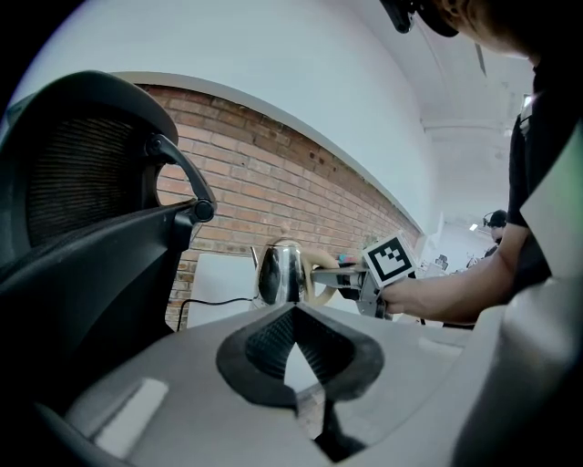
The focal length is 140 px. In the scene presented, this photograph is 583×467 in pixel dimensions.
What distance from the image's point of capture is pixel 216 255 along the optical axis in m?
0.598

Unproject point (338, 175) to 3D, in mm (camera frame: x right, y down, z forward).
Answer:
(295, -385, 864)

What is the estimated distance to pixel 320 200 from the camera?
0.840 metres

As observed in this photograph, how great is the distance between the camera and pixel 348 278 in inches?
9.10

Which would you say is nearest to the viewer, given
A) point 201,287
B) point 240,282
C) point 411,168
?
point 201,287

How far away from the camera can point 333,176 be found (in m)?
0.846

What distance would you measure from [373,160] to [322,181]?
41.8 centimetres

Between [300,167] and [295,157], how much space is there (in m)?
0.060

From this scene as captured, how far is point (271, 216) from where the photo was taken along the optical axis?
70.8 cm

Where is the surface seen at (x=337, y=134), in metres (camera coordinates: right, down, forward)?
(0.226, -0.517, 0.617)

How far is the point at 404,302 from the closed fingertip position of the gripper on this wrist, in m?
0.201

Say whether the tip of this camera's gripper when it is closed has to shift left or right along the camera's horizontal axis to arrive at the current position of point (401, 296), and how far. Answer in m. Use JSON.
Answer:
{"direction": "right", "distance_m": 0.168}

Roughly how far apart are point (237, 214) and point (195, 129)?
1.413 ft

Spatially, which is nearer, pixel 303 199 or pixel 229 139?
pixel 229 139

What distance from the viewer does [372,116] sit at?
28.07 inches

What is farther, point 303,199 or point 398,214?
point 398,214

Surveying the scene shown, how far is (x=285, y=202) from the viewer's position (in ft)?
2.392

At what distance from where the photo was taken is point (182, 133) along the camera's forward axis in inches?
15.95

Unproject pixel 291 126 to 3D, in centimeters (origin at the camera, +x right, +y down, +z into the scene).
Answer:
(-1.2, -51.0, 56.4)

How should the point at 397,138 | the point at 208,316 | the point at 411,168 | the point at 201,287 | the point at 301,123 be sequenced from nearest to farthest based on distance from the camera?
the point at 208,316 → the point at 201,287 → the point at 301,123 → the point at 397,138 → the point at 411,168

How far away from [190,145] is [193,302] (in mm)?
593

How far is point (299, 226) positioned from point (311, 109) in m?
0.614

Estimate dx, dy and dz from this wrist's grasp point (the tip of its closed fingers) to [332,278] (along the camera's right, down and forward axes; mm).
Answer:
(63, 33, 138)

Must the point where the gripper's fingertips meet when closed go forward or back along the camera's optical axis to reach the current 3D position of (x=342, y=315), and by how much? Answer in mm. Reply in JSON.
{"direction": "back", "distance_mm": 23}

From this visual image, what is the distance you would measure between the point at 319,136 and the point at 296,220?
463 mm

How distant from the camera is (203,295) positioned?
0.336m
